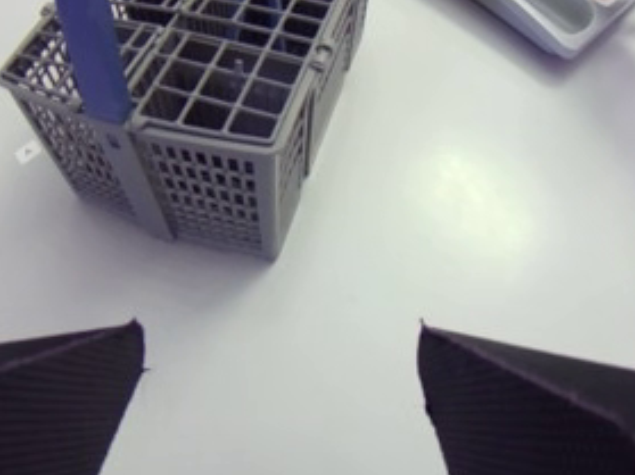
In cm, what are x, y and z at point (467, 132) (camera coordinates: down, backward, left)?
(-7.4, -35.2, -10.8)

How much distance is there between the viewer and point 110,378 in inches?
3.55

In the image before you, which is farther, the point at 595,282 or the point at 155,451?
the point at 595,282

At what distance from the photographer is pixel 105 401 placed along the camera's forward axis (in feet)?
0.288

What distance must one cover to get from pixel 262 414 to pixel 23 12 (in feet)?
1.341

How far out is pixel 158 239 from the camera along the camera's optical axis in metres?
0.303

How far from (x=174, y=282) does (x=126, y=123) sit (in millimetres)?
122

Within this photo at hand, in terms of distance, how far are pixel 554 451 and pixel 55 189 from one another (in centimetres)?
33.5

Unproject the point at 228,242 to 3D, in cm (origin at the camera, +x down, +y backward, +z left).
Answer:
(0.3, -29.0, 5.0)

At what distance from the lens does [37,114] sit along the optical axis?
0.227m

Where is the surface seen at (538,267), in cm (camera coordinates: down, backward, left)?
(2.0, -31.1, -14.2)

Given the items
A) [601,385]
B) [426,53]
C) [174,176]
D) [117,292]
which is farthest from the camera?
[426,53]

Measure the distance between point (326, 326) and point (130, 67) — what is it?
17.2 centimetres

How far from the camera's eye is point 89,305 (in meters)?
0.283

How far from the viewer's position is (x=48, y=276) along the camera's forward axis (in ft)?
0.948

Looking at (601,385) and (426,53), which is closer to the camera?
(601,385)

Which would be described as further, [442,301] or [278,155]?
[442,301]

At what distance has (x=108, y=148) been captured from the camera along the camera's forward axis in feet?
0.707

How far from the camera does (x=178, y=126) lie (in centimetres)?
19.2

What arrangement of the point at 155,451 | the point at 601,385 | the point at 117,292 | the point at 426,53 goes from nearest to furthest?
1. the point at 601,385
2. the point at 155,451
3. the point at 117,292
4. the point at 426,53

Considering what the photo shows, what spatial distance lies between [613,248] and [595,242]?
0.016 meters

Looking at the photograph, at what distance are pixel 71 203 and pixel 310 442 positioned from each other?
0.210 m

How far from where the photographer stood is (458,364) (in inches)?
3.47
